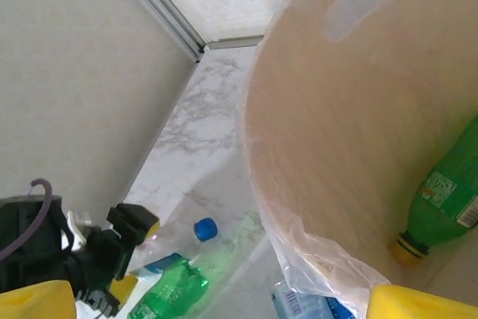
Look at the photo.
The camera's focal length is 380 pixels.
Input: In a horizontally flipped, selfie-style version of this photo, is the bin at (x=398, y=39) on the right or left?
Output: left
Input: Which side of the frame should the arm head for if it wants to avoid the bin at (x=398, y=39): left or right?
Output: left
